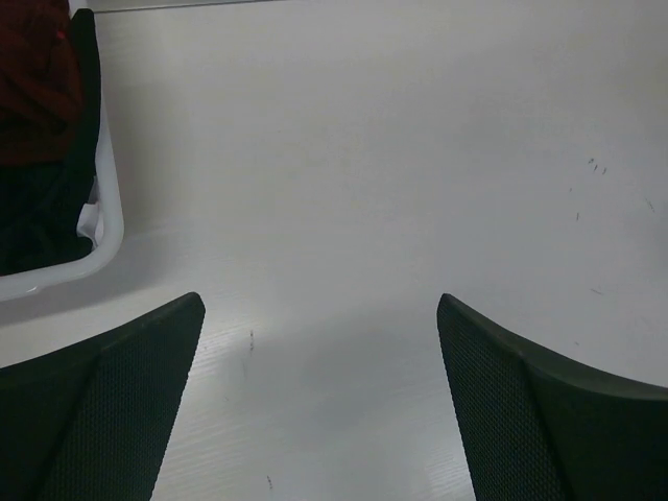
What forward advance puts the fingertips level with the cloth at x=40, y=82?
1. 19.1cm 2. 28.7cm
1. 19.1cm
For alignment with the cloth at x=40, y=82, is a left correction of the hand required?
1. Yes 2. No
1. Yes
